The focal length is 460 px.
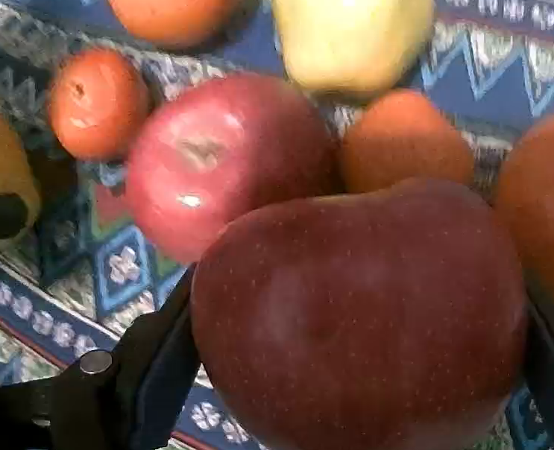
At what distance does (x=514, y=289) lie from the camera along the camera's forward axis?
0.261 ft

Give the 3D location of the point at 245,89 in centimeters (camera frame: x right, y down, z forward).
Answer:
(-1.0, -4.2, 14.0)

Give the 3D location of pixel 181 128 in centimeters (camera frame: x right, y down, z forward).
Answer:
(-3.0, -2.9, 13.9)

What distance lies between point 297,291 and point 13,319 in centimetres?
17.9

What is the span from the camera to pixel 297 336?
77 millimetres

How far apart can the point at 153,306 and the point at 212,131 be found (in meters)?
0.086

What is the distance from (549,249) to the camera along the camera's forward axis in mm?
119

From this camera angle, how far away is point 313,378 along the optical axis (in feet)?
0.251

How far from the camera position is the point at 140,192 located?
0.458 feet

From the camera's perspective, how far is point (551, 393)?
0.074 m

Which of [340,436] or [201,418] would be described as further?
[201,418]

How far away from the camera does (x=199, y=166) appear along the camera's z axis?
0.134 meters

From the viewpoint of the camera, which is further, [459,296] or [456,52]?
[456,52]

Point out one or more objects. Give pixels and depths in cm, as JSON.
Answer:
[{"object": "pink-red apple", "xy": [229, 163], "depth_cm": 13.3}, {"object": "dark red apple", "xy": [360, 320], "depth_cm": 7.5}]

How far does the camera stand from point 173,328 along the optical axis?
95 millimetres

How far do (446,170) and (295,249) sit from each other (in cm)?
7.6

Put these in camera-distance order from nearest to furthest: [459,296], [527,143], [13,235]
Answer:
[459,296] → [527,143] → [13,235]

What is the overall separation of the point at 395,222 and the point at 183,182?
7.2cm
